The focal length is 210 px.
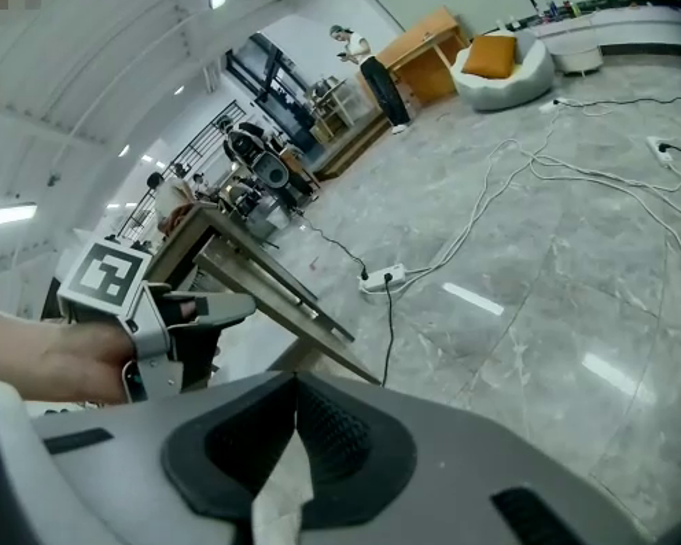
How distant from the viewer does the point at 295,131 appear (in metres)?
4.883

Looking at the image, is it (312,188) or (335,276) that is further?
(312,188)

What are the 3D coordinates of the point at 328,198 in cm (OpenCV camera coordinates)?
(-11.9, -86.4, 235.4)

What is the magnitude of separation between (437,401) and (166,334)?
659mm

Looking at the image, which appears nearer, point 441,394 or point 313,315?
point 441,394

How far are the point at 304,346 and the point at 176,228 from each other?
1.919 ft

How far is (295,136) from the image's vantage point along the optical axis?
4.936m

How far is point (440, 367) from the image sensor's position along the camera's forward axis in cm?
59.2

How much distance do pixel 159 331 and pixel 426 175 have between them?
5.221ft

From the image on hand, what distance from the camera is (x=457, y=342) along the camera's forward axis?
60.8 cm

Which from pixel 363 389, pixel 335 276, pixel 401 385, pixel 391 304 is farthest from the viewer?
pixel 335 276

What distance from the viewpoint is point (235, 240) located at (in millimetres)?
527

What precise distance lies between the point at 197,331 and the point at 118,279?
0.088 meters

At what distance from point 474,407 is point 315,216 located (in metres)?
2.112

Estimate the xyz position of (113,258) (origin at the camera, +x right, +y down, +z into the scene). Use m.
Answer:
(-0.191, -0.013, 0.114)

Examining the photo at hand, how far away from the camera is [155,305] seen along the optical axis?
0.138m

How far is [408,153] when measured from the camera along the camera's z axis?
177.3 centimetres

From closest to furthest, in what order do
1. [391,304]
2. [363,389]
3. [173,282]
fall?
1. [363,389]
2. [173,282]
3. [391,304]

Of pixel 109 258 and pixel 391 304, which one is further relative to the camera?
pixel 391 304

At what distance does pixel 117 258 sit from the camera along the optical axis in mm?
117

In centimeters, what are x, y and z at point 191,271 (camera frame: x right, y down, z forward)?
(-41.4, -0.5, 48.9)

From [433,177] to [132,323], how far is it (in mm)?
1535

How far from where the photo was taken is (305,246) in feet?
6.088
